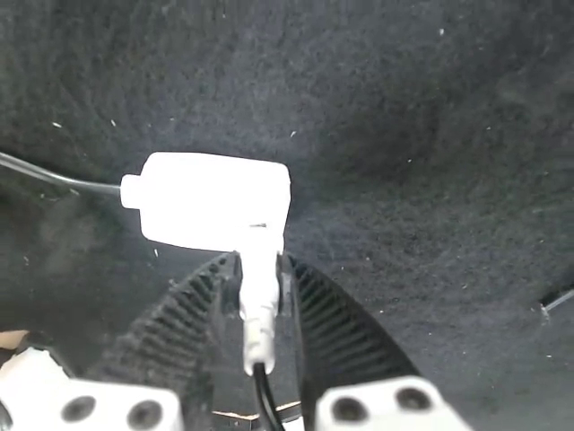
camera range to the white two-prong plug at pixel x=260, y=300	12 cm
depth of the spot at x=330, y=116	13 cm
depth reading for the white socket block at pixel x=215, y=197	14 cm
